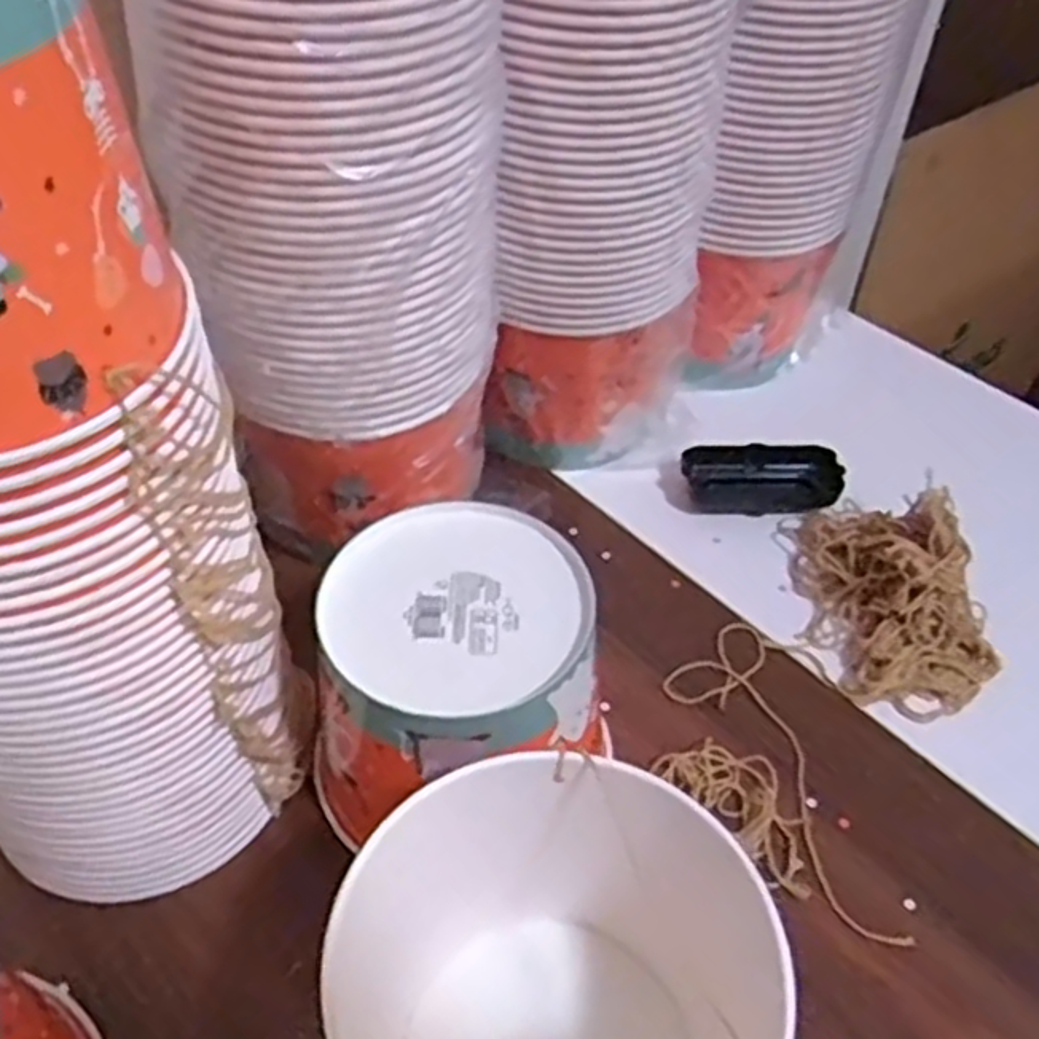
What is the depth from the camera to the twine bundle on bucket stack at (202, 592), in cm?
43.6
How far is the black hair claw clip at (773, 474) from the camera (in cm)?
70.8
